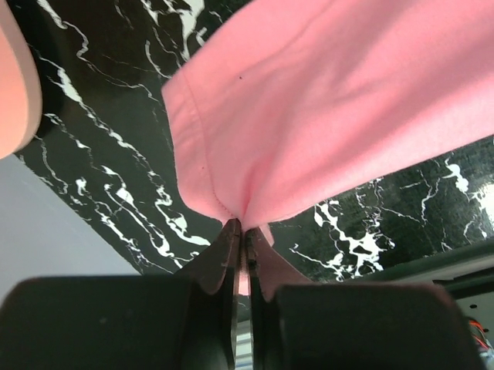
Find the distance between the pink cloth at pixel 314,98 and the camera. [metres]
around 0.181 metres
The pink cloth at pixel 314,98, left of the hand or right of it?
right
